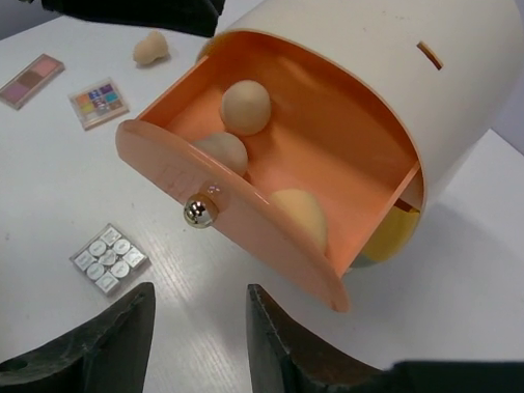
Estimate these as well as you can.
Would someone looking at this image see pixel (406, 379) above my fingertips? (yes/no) no
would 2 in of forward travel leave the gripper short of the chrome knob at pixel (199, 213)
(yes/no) yes
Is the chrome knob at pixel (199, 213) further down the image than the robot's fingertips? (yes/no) no
